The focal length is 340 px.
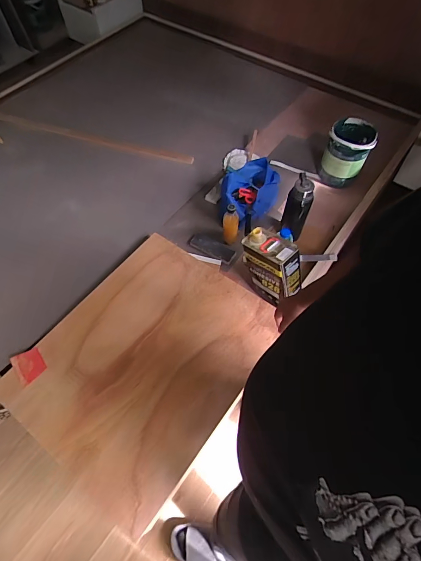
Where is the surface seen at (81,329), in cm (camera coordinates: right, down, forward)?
(-39.9, 15.0, 104.7)

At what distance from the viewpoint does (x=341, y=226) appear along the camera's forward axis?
4.294ft

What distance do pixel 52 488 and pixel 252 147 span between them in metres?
1.527

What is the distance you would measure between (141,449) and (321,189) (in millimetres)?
1135

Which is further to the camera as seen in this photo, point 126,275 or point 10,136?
point 10,136

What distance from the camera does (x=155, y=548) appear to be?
1.112 m

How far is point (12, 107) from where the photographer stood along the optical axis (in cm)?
168.9

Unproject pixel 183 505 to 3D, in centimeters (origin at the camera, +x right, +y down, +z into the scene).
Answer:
(-9.5, 77.9, 117.1)

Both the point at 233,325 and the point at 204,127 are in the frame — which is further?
the point at 204,127

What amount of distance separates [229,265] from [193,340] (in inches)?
12.66

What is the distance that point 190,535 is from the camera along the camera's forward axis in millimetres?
1086

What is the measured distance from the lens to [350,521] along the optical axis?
0.212 meters

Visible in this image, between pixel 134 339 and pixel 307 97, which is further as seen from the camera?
pixel 307 97

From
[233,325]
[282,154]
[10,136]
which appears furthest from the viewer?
[10,136]

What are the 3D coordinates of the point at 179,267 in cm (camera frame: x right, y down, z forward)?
(-11.0, -4.7, 119.0)

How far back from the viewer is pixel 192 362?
3.344ft

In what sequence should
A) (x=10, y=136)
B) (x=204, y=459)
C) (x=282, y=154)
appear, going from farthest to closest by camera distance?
(x=10, y=136) > (x=282, y=154) > (x=204, y=459)

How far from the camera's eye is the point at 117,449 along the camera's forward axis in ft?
2.938

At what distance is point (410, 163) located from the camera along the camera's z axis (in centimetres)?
133.7

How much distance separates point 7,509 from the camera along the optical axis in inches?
46.24

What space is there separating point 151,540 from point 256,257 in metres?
0.983

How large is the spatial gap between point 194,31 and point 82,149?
2.867 ft

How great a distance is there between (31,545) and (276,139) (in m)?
1.775
